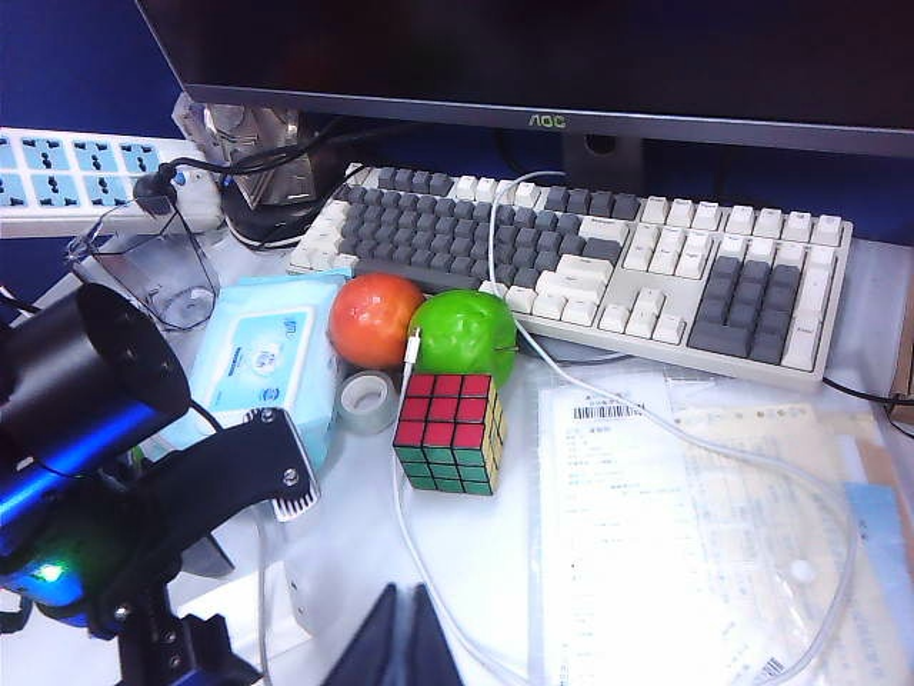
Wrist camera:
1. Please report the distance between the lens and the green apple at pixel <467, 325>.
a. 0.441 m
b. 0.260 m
a. 0.441 m
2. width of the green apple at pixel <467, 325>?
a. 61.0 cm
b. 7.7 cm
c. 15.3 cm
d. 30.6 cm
b. 7.7 cm
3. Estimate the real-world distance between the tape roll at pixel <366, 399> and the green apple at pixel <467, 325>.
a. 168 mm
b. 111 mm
b. 111 mm
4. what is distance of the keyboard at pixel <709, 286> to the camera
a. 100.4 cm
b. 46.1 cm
b. 46.1 cm
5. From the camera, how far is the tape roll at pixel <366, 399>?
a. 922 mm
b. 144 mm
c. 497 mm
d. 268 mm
c. 497 mm
